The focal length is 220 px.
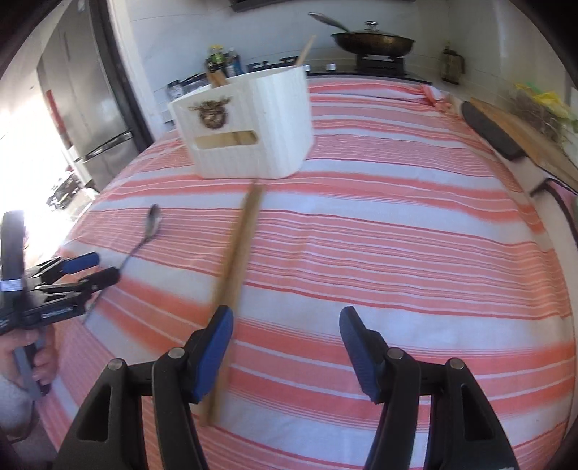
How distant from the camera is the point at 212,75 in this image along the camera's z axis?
262 millimetres

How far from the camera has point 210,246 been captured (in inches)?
8.05

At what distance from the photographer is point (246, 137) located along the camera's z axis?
0.220 metres

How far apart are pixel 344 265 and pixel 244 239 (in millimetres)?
90

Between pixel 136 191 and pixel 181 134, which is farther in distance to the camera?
pixel 136 191

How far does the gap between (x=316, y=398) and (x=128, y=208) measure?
1.225 feet

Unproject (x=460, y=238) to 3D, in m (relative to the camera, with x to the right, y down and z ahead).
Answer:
(0.159, -0.010, 0.156)

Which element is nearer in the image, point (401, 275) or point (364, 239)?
point (401, 275)

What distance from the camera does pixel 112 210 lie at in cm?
31.3

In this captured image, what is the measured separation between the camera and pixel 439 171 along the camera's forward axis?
21.6 cm

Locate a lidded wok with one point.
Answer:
[372,40]

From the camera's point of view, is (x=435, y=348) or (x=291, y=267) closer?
(x=435, y=348)

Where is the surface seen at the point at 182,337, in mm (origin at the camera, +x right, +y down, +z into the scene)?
(-78, 66, 147)

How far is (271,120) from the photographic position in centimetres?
20.0

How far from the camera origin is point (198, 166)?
0.279 m

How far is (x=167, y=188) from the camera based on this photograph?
303 mm

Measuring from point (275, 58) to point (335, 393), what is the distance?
1335 mm

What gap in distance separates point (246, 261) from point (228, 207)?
0.272ft
